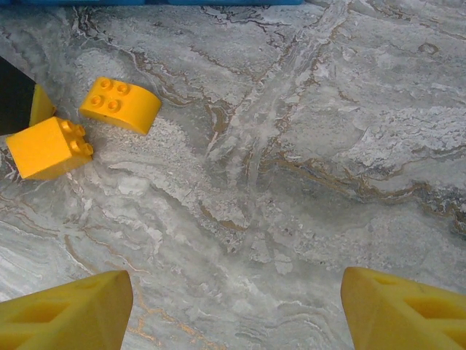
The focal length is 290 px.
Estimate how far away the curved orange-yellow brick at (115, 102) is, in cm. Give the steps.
Actual size ≈ 5.8 cm
Endpoints: (88, 94), (156, 115)
Size in pixels = √((156 − 88)² + (115 − 94)²) = 71 px
Distance from the camera = focal length × actual size ÷ size in pixels = 290 × 5.8 ÷ 71 = 23.7 cm
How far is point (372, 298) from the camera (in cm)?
7.5
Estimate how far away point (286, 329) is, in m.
0.176
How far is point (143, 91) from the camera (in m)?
0.227
